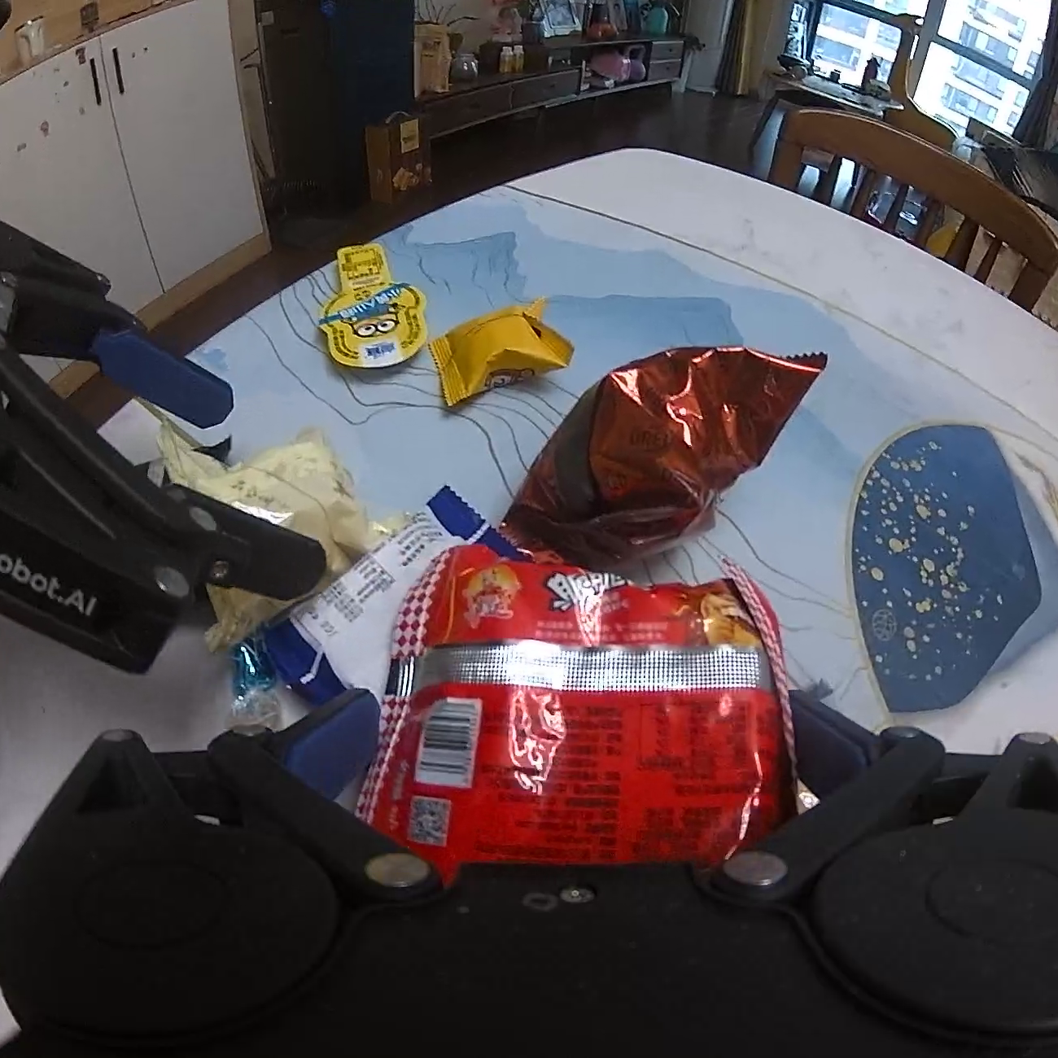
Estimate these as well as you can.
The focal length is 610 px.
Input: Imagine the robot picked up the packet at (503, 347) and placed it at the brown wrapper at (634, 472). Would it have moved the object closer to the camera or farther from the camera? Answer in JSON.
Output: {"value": "closer"}
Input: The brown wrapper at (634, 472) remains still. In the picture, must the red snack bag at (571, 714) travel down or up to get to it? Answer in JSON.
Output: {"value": "up"}
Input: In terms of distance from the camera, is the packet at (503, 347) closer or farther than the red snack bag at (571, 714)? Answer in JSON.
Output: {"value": "farther"}
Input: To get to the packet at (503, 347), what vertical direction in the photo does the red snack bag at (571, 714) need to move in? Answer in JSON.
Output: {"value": "up"}
